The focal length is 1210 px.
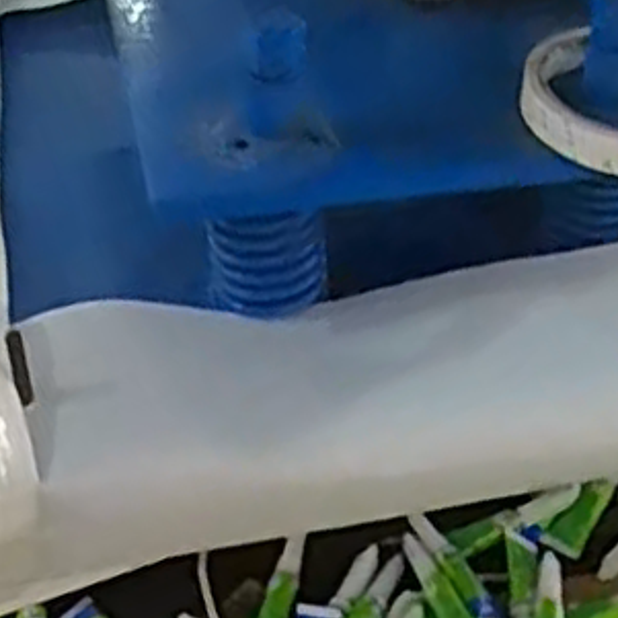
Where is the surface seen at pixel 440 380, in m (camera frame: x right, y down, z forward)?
(0.050, 0.027, 0.457)

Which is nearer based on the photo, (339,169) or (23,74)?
(339,169)

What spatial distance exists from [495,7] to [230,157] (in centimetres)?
16.4

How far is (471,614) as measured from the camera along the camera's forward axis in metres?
0.54

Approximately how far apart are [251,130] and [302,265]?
59 mm

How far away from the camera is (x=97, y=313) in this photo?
1.518ft

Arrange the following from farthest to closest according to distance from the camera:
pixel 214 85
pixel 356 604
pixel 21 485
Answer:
pixel 356 604, pixel 214 85, pixel 21 485

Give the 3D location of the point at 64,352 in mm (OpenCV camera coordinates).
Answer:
(-91, 16, 456)

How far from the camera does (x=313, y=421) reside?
445 mm

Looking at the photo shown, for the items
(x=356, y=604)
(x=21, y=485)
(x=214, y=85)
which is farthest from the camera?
(x=356, y=604)

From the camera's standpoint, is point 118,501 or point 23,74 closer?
point 118,501

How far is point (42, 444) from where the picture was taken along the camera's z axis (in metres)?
0.44

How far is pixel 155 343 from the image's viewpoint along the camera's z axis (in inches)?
18.01

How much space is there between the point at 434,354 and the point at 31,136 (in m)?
0.23

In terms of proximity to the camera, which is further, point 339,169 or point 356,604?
point 356,604

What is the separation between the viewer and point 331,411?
44.9 centimetres

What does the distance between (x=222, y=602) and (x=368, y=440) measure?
0.17 metres

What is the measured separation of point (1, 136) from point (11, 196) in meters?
0.06

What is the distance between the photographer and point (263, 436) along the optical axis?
440 mm

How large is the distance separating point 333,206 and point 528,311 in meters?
0.09

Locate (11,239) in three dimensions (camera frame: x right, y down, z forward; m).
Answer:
(-0.121, -0.029, 0.495)

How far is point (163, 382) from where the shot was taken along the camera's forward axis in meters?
0.45

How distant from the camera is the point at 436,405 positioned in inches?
17.81
